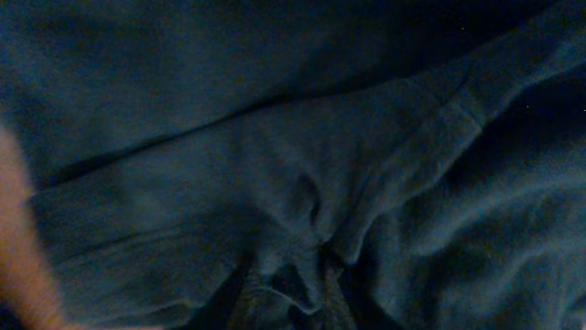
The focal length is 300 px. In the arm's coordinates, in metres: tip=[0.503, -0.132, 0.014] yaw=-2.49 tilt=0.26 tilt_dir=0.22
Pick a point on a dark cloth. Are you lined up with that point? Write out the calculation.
Dark cloth: pixel (279, 131)
Where the gripper would land: (297, 254)
Offset right in the picture ≈ -0.008 m
Offset up in the picture ≈ 0.042 m
Picture right, in the arm's axes = (cos(yaw), sin(yaw)) = (cos(-2.49), sin(-2.49)) = (-0.795, -0.606)
Picture up, in the arm's axes = (-sin(yaw), cos(yaw)) = (0.606, -0.795)
Move = offset right · picture right + offset up · picture up = -0.008 · (-0.795, -0.606) + 0.042 · (0.606, -0.795) = (0.032, -0.029) m
Goal = tip + move = (0.503, -0.132) + (0.032, -0.029) = (0.535, -0.161) m
Distance to move = √(0.032² + (-0.029)²) = 0.043 m
Lined up (within 0.02 m)? 0.043 ≥ 0.02, so no
